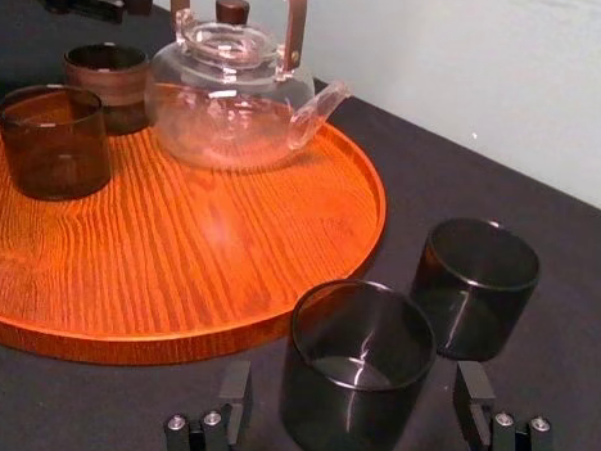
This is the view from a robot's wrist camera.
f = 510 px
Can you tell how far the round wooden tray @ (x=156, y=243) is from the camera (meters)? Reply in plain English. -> About 0.338 metres.
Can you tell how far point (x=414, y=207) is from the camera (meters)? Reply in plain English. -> About 0.413 metres.
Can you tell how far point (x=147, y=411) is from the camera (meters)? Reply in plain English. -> About 0.245 metres.
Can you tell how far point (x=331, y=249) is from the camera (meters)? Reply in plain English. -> About 0.350 metres.
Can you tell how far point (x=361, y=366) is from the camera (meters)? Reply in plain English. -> About 0.271 metres.
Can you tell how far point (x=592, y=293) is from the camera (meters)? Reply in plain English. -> About 0.346 metres.
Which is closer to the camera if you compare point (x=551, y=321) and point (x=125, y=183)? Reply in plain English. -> Point (x=551, y=321) is in front.
